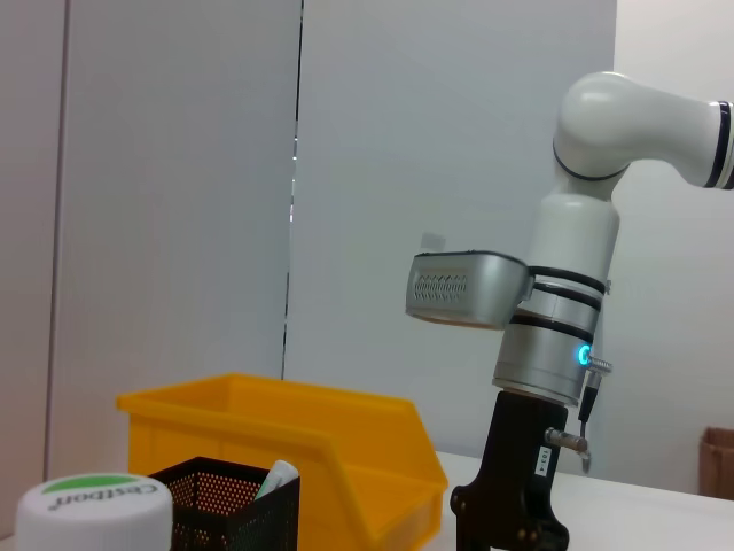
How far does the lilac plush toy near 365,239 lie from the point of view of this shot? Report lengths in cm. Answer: Can't see any lilac plush toy
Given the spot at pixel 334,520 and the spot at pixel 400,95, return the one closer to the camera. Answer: spot at pixel 334,520
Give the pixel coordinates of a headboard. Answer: No headboard visible
